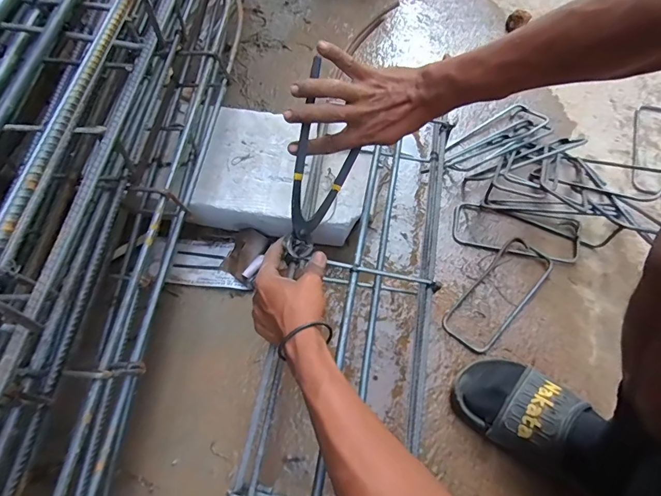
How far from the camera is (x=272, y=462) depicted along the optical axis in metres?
0.527

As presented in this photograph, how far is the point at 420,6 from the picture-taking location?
87.3 cm

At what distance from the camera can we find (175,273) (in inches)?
25.03

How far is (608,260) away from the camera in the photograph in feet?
2.025

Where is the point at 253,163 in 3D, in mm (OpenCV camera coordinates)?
(-122, -134, 632)

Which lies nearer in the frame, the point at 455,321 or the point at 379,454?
the point at 379,454

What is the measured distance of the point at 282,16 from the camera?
2.917ft

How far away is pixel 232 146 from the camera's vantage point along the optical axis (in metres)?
0.649

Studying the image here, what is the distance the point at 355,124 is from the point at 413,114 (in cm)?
6.4

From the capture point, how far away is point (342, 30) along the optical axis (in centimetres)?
86.5

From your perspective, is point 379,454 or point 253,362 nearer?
point 379,454

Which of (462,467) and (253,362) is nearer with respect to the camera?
(462,467)

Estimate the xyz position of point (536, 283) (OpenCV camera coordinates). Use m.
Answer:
(0.312, 0.054, 0.607)

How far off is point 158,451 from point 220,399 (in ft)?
0.327

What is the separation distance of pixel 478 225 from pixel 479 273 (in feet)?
0.270

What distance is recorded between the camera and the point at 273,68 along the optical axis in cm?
82.9

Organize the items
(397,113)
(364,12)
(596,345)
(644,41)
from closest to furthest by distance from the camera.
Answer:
(644,41), (397,113), (596,345), (364,12)

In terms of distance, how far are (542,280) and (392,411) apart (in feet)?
0.989

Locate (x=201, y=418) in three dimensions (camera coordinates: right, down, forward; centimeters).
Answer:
(-17.7, 23.3, 54.8)

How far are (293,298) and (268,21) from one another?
73.6 cm

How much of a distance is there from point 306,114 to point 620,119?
2.073 feet

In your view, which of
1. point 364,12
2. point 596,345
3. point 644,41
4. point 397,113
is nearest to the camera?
point 644,41

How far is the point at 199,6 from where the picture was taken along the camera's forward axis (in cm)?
69.5
